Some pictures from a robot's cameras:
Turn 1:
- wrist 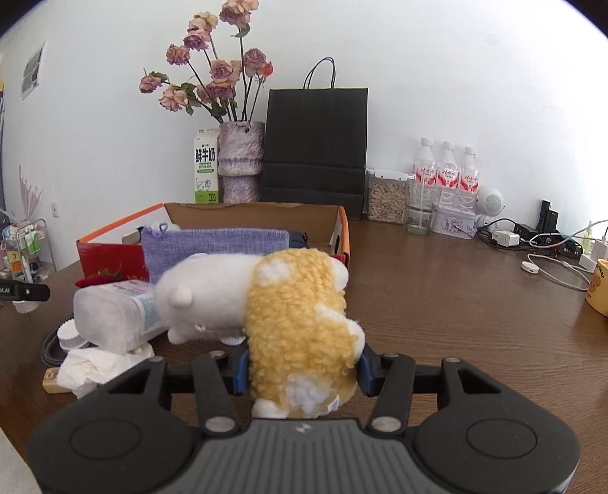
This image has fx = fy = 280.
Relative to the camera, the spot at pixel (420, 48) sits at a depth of 53.9 centimeters.
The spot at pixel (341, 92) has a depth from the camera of 56.2 centimeters.
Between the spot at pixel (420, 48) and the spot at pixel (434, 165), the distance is 35.2 centimeters.
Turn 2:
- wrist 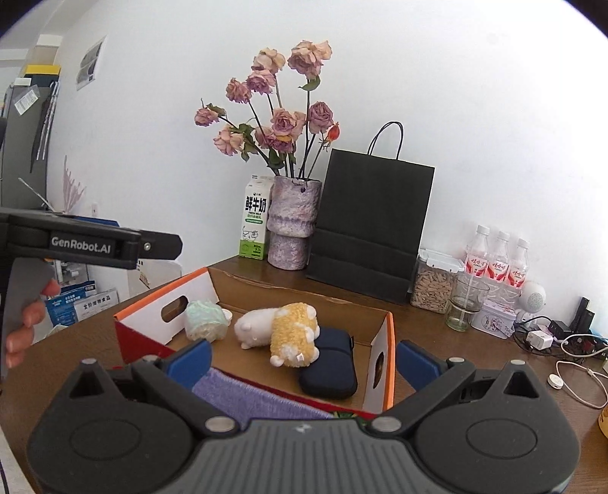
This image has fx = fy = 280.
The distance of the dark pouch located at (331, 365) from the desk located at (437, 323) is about 34.4 centimeters.
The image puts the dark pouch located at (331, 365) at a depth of 34.8 centimeters.
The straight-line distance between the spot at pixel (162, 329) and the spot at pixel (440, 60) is 88.5 centimeters.
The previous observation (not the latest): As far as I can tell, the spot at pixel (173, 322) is 14.1 centimeters from the camera.
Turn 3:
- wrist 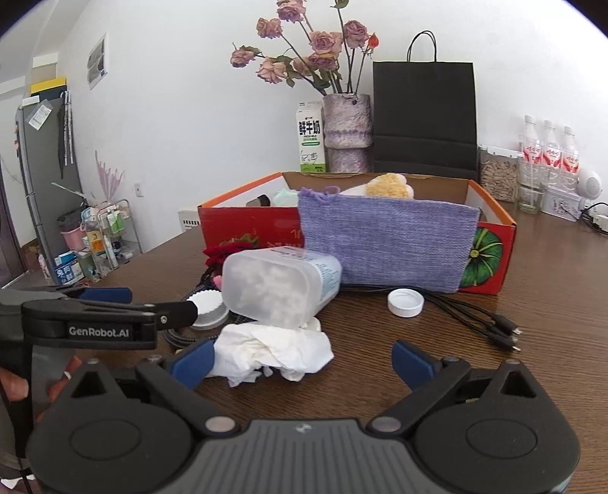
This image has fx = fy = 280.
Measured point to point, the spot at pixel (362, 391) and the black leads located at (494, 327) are 12.0 centimeters apart.
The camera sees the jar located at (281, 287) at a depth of 18.4 centimeters.
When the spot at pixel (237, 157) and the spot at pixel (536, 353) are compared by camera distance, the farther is the spot at pixel (237, 157).
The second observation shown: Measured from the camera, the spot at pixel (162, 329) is 36.5 centimeters away.
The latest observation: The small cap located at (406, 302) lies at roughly 21.9 centimeters from the camera.
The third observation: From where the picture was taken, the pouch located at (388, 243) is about 21.7 centimeters away.
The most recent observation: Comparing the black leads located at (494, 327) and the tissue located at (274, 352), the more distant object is the black leads.
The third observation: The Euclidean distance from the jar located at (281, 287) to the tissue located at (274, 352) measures 4.5 centimeters.
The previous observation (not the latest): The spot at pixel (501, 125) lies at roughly 52.3 centimeters from the camera.
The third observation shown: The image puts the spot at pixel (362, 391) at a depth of 16.1 centimeters.
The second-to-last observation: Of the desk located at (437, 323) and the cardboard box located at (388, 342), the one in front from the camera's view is the cardboard box.
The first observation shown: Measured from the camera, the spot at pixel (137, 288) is 21.6 centimeters away.
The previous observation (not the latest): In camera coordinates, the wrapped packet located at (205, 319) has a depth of 37.2 centimeters.
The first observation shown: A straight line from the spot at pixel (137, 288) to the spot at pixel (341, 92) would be 60.7 centimeters long.
